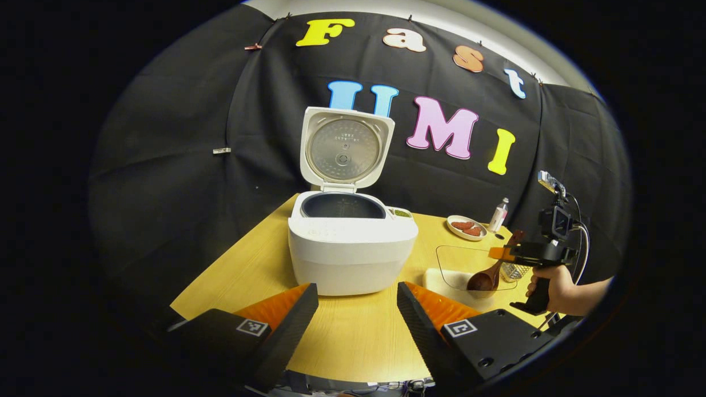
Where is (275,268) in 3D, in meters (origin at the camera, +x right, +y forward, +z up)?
(-0.187, 0.382, -0.191)

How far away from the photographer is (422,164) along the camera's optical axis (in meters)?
0.82

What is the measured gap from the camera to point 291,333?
74 millimetres

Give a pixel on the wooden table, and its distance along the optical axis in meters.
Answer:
(354,336), 0.232 meters

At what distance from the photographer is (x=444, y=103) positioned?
0.70m

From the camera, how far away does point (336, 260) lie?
0.26m

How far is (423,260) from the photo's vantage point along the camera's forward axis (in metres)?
0.48

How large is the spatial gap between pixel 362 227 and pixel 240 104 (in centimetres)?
94.5

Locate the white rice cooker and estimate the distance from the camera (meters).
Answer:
(352,250), 0.260 meters

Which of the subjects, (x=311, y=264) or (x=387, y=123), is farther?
(x=387, y=123)

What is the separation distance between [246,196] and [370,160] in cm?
73.2

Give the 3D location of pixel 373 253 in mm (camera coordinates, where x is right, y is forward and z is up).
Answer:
(31, 270, -96)

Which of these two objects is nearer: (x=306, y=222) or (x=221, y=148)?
(x=306, y=222)

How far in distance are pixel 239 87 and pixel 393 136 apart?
34.35 inches

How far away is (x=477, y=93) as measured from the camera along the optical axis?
0.64m

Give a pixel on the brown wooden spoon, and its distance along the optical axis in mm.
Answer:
(485, 278), 292 mm

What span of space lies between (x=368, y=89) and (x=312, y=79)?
0.29 metres

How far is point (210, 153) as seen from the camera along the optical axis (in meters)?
0.65

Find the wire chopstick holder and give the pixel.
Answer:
[514,271]

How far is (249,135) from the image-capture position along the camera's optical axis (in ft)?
2.53

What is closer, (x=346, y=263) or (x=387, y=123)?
(x=346, y=263)
